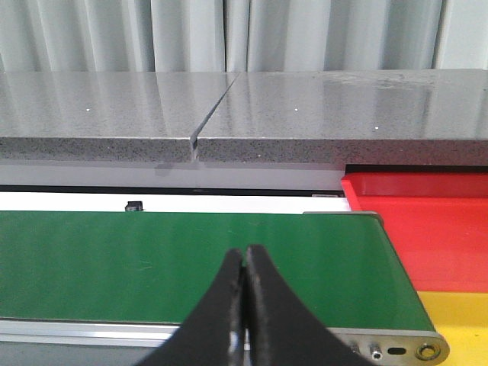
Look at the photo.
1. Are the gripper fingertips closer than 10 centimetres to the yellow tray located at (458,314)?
No
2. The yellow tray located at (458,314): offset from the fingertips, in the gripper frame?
Right by 18.4 centimetres / down by 15.9 centimetres / forward by 16.9 centimetres
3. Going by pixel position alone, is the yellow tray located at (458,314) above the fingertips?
No
